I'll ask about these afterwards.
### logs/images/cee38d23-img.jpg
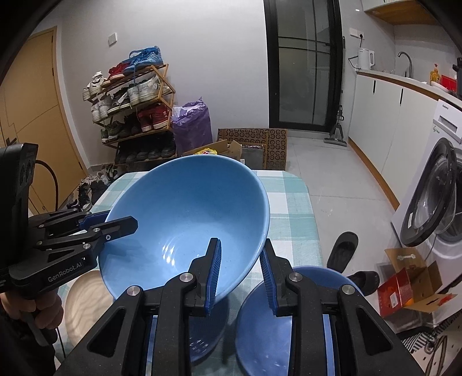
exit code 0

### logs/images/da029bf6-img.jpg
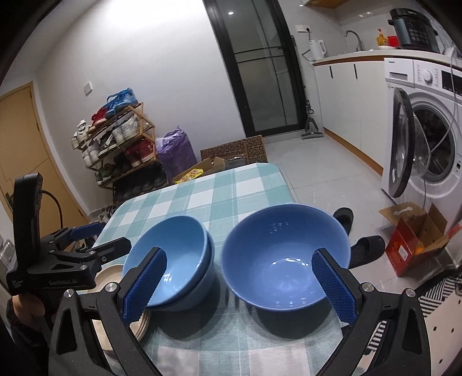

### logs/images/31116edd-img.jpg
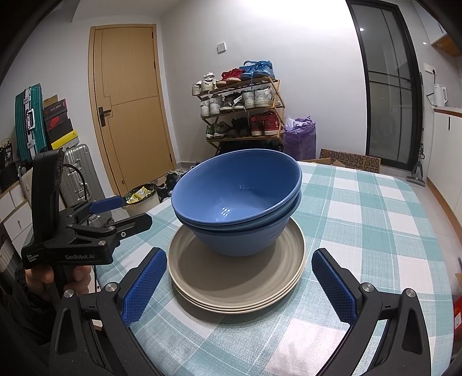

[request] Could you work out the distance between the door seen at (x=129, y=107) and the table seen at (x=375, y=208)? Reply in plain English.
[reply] The distance separating the door seen at (x=129, y=107) and the table seen at (x=375, y=208) is roughly 219.9 centimeters.
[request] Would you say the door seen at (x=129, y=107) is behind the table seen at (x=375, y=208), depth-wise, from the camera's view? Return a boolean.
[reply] true
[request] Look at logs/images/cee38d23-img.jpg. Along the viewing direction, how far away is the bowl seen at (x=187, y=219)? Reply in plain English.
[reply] The distance from the camera to the bowl seen at (x=187, y=219) is 21.1 centimeters.
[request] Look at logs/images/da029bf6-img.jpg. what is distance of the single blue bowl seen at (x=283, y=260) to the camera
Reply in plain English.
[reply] The depth of the single blue bowl seen at (x=283, y=260) is 27.9 centimeters.
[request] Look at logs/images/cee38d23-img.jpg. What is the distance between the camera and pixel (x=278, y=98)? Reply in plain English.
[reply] Along the camera's viewing axis, pixel (x=278, y=98) is 158.2 centimeters out.
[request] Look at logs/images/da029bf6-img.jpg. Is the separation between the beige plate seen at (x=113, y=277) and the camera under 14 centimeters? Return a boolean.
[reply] false
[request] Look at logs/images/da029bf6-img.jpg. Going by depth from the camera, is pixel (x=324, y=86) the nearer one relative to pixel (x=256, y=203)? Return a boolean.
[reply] false
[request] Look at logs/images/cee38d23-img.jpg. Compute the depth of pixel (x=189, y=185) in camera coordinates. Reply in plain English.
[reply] From the look of it, pixel (x=189, y=185) is 20.5 centimeters from the camera.
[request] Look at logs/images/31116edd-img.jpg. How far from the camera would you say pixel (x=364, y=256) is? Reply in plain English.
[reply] Seen from the camera, pixel (x=364, y=256) lies at a depth of 22.1 centimeters.
